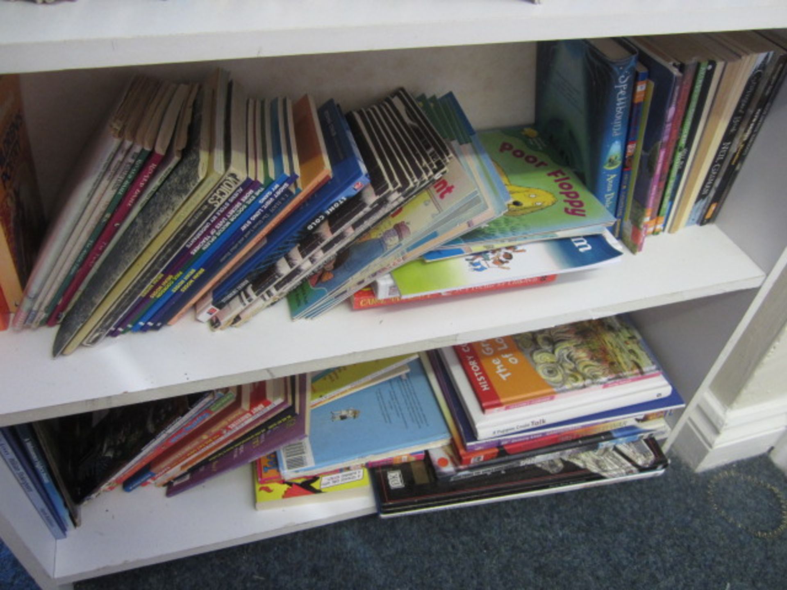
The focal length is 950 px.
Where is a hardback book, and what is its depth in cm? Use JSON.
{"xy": [515, 483], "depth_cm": 101.6}
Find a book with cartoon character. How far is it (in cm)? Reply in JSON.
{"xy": [532, 196], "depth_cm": 89.4}
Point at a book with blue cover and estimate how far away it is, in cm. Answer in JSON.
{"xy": [305, 213], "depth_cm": 78.3}
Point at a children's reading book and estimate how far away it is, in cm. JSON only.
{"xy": [507, 265], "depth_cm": 85.9}
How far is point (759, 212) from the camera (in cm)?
89.0
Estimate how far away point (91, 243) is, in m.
0.77
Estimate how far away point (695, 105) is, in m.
0.84
